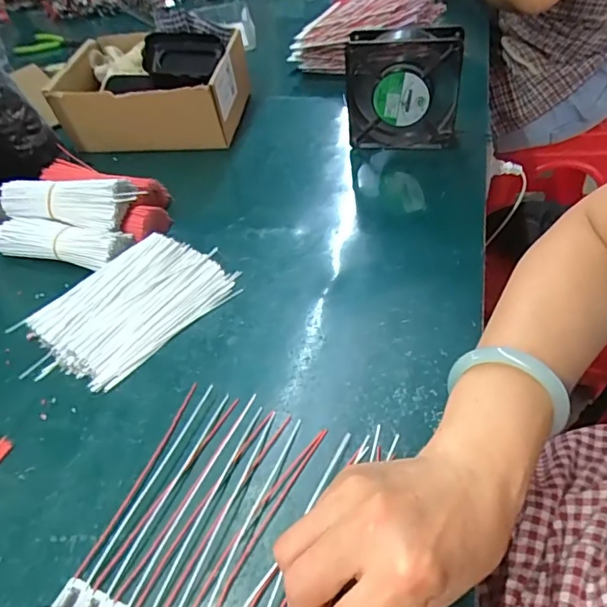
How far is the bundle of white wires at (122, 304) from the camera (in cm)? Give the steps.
Opposite edges: (35, 380), (215, 260)
Physical span ~ 18.5 cm
Span in the image = sqrt((215 - 35)**2 + (380 - 260)**2) = 216 px
Focal length ~ 490 px
Distance = focal length * physical span / span in the image = 490 * 18.5 / 216 = 42.0 cm
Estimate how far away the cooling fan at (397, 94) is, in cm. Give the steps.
Opposite edges: (405, 27), (404, 149)
Physical span ~ 13.3 cm
Span in the image = sqrt((405 - 404)**2 + (149 - 27)**2) = 122 px
Distance = focal length * physical span / span in the image = 490 * 13.3 / 122 = 53.4 cm
